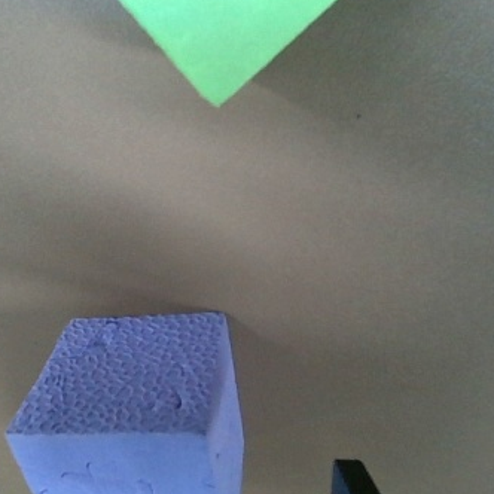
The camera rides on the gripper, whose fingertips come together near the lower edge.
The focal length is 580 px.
- How far to the left or right of where the gripper is pointing is the purple block located at 136,457?
- 0.8 cm to the left
- How far back from the lens is the purple block located at 136,457?
A. 30.1 cm B. 55.5 cm C. 16.3 cm
- C.
